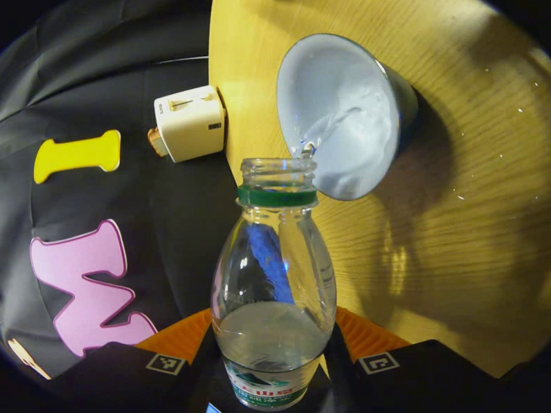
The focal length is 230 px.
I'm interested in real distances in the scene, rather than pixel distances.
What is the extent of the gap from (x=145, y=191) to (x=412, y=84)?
60.6 centimetres

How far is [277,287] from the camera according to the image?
0.256 ft

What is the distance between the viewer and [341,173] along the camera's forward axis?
0.09 meters

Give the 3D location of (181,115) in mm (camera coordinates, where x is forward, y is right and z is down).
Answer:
(441, -214, -236)

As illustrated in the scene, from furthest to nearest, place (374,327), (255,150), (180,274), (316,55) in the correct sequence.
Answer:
1. (180,274)
2. (255,150)
3. (374,327)
4. (316,55)

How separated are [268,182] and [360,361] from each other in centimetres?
8.8

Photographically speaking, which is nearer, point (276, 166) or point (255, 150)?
point (276, 166)

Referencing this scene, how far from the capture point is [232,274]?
84mm

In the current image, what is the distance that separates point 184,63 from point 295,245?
0.89m

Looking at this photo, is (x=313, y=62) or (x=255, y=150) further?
(x=255, y=150)

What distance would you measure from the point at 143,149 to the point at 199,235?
13.70 inches

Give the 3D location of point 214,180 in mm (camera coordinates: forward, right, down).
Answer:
(614, -171, -84)

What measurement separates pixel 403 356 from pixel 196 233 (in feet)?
1.74

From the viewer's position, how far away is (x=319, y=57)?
66mm

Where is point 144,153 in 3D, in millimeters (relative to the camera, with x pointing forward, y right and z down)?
(564, -387, -178)

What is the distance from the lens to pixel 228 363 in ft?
0.27

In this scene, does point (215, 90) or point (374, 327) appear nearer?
point (374, 327)

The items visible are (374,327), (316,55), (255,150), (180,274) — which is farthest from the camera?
(180,274)

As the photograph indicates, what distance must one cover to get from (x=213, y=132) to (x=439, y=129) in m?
0.53

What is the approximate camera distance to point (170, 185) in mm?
557

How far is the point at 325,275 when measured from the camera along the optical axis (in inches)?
3.44

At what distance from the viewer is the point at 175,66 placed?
610 mm

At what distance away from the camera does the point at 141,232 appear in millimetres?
474
